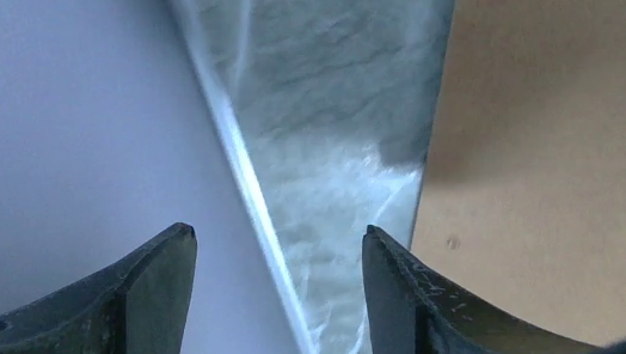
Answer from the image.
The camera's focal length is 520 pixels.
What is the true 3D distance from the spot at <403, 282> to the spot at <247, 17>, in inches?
3.9 inches
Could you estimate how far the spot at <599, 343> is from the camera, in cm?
18.9 centimeters
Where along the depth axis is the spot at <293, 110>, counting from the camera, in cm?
17.0 centimeters
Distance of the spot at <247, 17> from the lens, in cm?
15.8 centimeters
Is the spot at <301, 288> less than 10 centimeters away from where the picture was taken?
nope
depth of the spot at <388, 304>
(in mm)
106 millimeters
